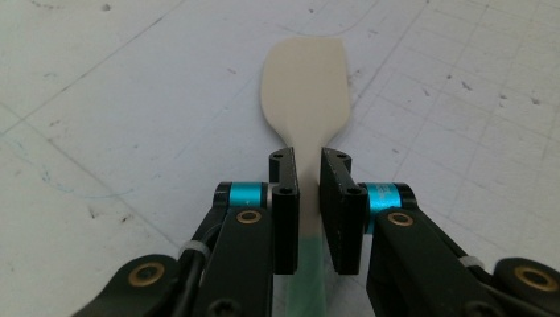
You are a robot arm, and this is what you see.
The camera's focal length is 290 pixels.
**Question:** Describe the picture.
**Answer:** A black robotic gripper with blue accents is positioned around a cream spatula with a green handle on a white, marked surface.

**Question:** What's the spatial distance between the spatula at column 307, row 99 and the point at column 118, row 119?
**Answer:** 9.1 centimetres

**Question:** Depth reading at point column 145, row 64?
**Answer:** 15.6 centimetres

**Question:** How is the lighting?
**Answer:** Dim but even

